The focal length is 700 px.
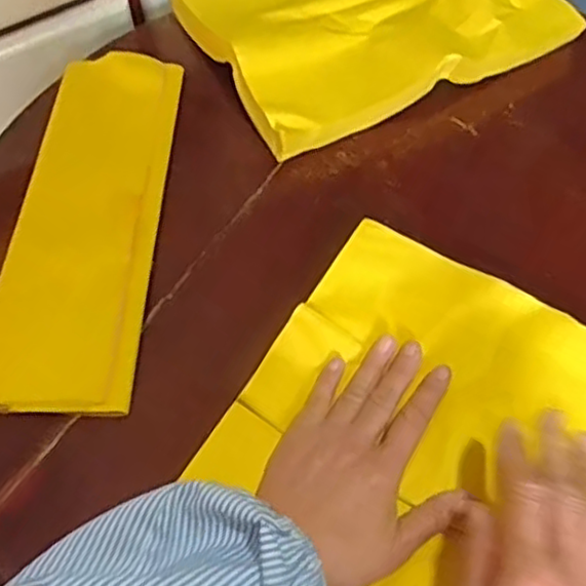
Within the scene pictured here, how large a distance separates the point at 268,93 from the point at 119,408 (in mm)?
306

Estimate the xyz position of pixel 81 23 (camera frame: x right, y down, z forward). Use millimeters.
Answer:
(-222, -284, 749)

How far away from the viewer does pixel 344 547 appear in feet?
1.341

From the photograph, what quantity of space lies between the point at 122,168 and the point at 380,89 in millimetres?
242

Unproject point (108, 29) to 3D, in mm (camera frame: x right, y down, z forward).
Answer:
(-200, -287, 772)

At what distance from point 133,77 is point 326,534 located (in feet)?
1.514

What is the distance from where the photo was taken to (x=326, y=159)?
63.5 cm

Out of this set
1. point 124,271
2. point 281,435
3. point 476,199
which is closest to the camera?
point 281,435

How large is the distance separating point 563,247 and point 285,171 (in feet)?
0.817

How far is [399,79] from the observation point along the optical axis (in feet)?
2.119

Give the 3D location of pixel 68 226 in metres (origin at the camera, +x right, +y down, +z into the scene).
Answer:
(-0.179, -0.054, 0.572)

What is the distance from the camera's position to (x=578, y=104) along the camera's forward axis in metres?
0.670

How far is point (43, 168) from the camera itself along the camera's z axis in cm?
61.4

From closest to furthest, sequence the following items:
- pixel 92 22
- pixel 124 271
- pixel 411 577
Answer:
1. pixel 411 577
2. pixel 124 271
3. pixel 92 22

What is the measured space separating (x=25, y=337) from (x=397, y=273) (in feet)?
0.917

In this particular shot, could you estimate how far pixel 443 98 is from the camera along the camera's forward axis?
2.217ft

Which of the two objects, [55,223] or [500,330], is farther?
[55,223]

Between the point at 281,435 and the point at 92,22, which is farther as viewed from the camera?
the point at 92,22

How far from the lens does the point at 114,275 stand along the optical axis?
0.548 meters

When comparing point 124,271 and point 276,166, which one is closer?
point 124,271

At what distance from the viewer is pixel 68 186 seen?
0.593 m

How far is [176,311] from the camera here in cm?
55.4

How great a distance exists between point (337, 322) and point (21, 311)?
23.5cm
